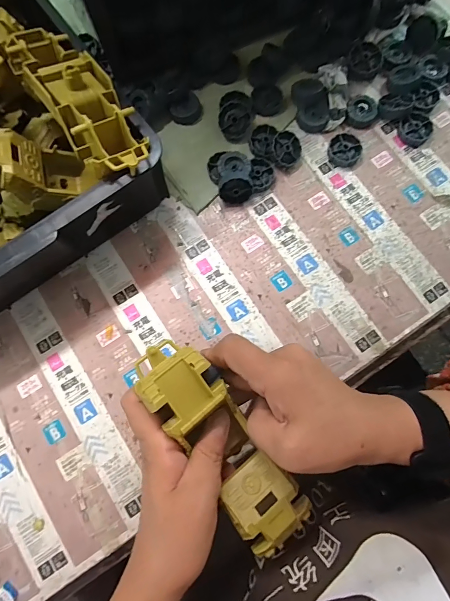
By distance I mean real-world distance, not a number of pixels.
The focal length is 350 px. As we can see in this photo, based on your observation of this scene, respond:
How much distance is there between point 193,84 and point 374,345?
1.254 ft

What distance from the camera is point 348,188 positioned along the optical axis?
0.416 m

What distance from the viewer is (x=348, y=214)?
0.409m

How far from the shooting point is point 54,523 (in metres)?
0.342

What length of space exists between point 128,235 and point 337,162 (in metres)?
0.261

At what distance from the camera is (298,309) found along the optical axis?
15.18 inches

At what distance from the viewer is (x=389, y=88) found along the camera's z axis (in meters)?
0.432

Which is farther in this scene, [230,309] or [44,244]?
[230,309]

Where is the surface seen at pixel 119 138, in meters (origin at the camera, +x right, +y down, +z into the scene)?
(-0.095, -0.146, 0.314)

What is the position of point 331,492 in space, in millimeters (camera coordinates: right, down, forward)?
(92, 167, 303)

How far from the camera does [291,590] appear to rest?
10.18 inches

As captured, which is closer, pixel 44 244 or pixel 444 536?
pixel 444 536

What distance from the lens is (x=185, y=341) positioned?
37.8 cm

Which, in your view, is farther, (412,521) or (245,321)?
(245,321)

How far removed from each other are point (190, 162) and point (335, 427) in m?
0.335

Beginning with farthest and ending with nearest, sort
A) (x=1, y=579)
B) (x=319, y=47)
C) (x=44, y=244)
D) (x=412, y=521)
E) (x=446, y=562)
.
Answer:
(x=319, y=47) > (x=1, y=579) > (x=44, y=244) > (x=412, y=521) > (x=446, y=562)

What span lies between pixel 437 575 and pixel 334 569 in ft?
0.277

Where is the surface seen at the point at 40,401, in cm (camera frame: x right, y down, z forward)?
(-19.4, 10.6, 36.7)

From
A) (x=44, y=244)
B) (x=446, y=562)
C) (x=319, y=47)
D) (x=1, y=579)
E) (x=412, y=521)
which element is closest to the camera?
(x=446, y=562)

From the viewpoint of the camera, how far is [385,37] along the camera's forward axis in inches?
17.98

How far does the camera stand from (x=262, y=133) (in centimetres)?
41.8

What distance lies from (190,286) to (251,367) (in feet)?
0.563

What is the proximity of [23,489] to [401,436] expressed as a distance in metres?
0.352
